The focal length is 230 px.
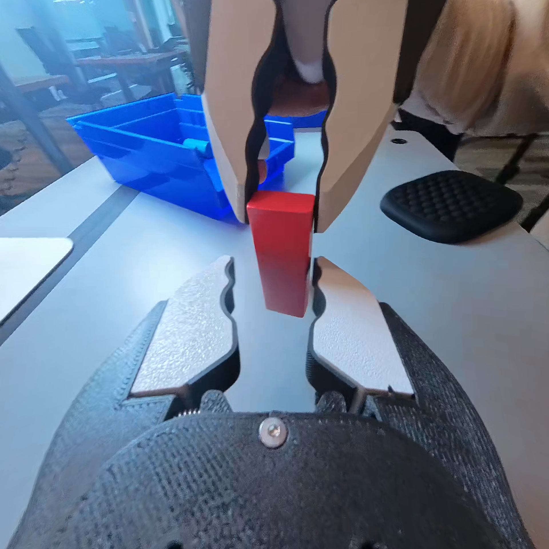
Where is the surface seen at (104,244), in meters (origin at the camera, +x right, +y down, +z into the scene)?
(-0.226, -0.039, 0.307)

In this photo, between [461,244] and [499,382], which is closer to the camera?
[499,382]

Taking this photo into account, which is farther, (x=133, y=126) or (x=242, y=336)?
(x=133, y=126)

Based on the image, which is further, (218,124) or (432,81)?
(432,81)

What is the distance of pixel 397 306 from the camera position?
0.740 ft

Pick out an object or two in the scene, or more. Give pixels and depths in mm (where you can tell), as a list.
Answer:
- light blue cylinder (194, 145)
- grey table (416, 297): 232 mm
- red pillar block (280, 252): 118 mm
- blue bin (148, 166): 329 mm

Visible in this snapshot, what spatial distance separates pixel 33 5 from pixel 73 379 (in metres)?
6.30

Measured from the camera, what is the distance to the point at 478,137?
2.56 m

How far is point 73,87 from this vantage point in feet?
9.21

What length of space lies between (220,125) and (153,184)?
1.057 ft

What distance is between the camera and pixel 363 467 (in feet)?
0.15

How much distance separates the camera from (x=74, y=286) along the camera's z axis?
257mm

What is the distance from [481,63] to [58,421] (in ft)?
1.64

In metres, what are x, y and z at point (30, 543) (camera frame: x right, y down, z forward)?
(-0.041, 0.045, 0.039)

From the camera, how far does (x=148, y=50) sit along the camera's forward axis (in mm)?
2786

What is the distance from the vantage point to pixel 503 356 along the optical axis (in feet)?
0.62

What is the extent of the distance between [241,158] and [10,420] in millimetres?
249

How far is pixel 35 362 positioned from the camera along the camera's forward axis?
19.9cm
